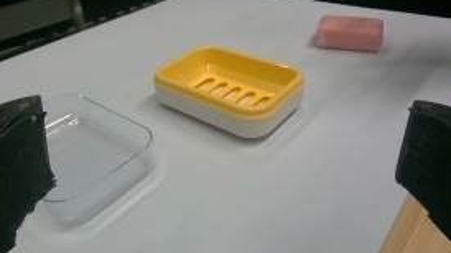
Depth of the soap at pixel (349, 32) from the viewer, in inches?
Approximately 17.2 in.
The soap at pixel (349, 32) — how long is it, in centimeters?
Approximately 7.5 cm.
